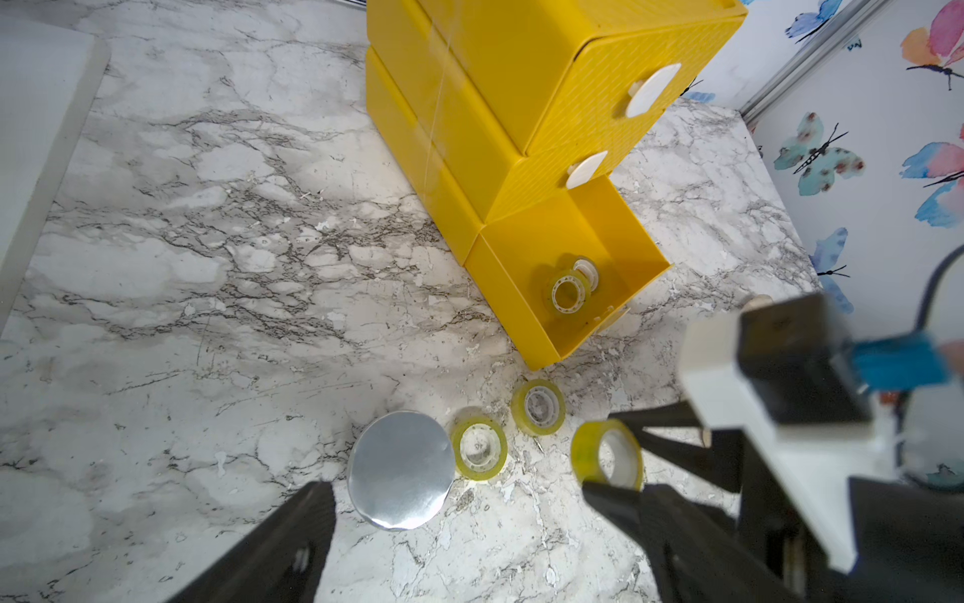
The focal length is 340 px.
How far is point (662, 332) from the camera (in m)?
0.414
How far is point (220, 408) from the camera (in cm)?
24.8
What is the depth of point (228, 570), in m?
0.062
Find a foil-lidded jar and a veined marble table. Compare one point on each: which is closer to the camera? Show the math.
Foil-lidded jar: pixel (400, 469), depth ≈ 19.7 cm
Veined marble table: pixel (209, 261), depth ≈ 27.7 cm
Comparison: 19.7 < 27.7
Closer to the camera: foil-lidded jar
